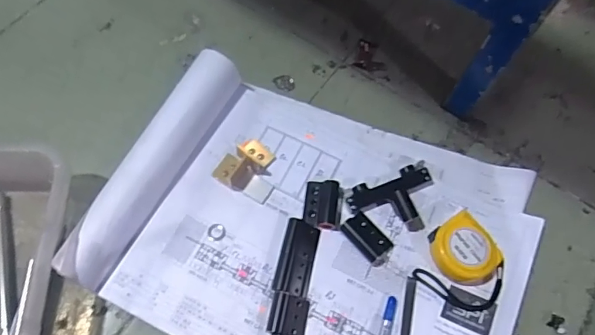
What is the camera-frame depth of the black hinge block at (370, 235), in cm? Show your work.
Edge pixels: (349, 218), (386, 258)
Actual size across the line of sight ~ 6.3 cm
Size in pixels = sqrt((386 - 349)**2 + (258 - 218)**2) = 54 px
Focal length ~ 460 px
Depth = focal length * actual size / size in pixels = 460 * 6.3 / 54 = 53.7 cm
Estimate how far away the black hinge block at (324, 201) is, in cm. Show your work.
Edge pixels: (328, 180), (328, 229)
Actual size across the line of sight ~ 5.7 cm
Size in pixels = 229 - 180 = 49 px
Depth = focal length * actual size / size in pixels = 460 * 5.7 / 49 = 53.5 cm
